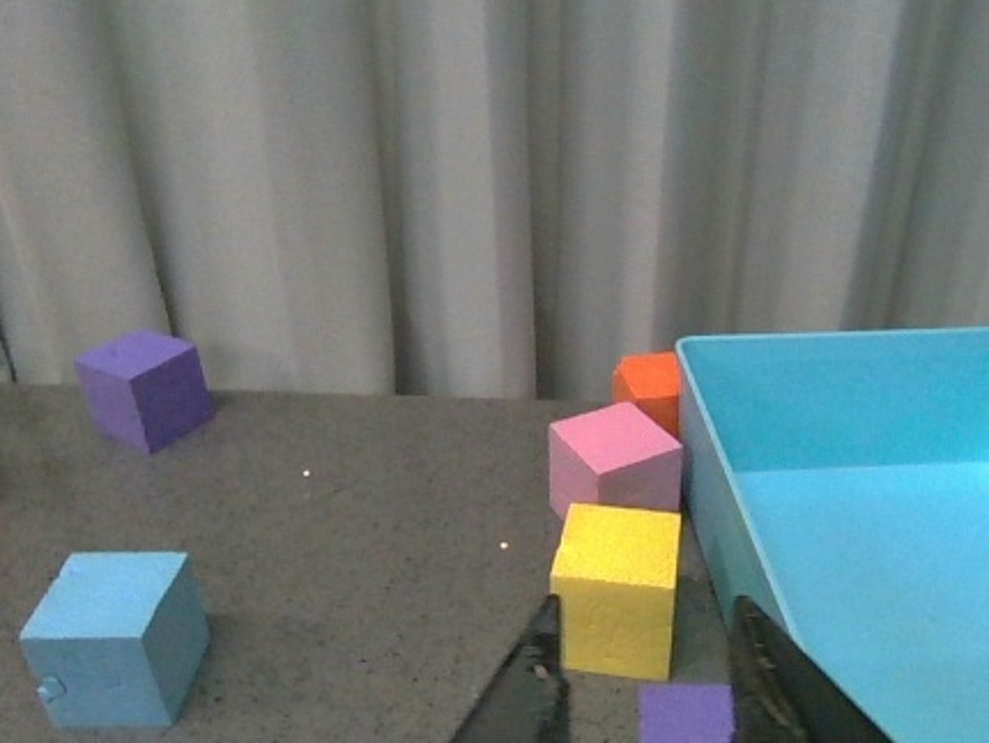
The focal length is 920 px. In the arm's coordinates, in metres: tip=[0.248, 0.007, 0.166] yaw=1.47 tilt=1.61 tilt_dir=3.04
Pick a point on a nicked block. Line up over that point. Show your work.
Nicked block: pixel (113, 642)
Going straight down, the gripper lands: below the image
Error right in the image ~ -0.207 m
Error up in the image ~ 0.226 m
Image right, in the arm's axes = (cos(yaw), sin(yaw)) = (cos(1.47), sin(1.47)) = (0.101, 0.995)
Image up, in the arm's axes = (-sin(yaw), cos(yaw)) = (-0.995, 0.101)
Move = error right * image right + error up * image up = -0.207 * (0.101, 0.995) + 0.226 * (-0.995, 0.101) = (-0.246, -0.183) m
New position = tip + move = (0.248, 0.007) + (-0.246, -0.183) = (0.002, -0.176) m
Length of the move = sqrt((-0.246)**2 + (-0.183)**2) = 0.307 m
Lined up already (within 0.02 m)? 0.307 >= 0.02, so no
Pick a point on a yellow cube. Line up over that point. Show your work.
Yellow cube: pixel (612, 576)
Going straight down, the gripper lands: below the image
Error right in the image ~ 0.013 m
Error up in the image ~ 0.266 m
Image right, in the arm's axes = (cos(yaw), sin(yaw)) = (cos(1.47), sin(1.47)) = (0.101, 0.995)
Image up, in the arm's axes = (-sin(yaw), cos(yaw)) = (-0.995, 0.101)
Move = error right * image right + error up * image up = 0.013 * (0.101, 0.995) + 0.266 * (-0.995, 0.101) = (-0.263, 0.040) m
New position = tip + move = (0.248, 0.007) + (-0.263, 0.040) = (-0.015, 0.047) m
Length of the move = sqrt((-0.263)**2 + 0.040**2) = 0.266 m
Lined up already (within 0.02 m)? 0.266 >= 0.02, so no
